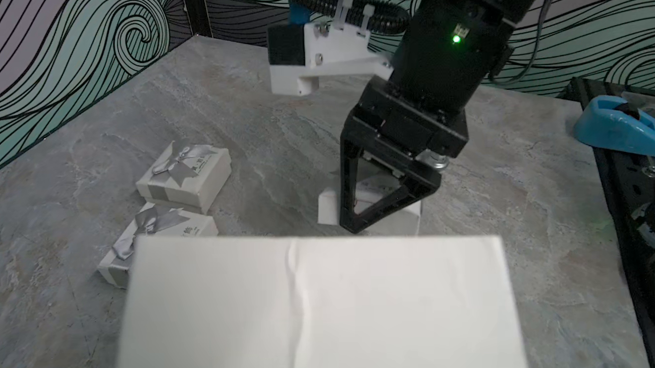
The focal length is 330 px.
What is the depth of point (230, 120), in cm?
49.4
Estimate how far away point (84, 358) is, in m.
0.27
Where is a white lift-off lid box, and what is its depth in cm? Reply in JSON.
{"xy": [298, 349], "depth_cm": 6.0}
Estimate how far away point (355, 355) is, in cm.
6.1
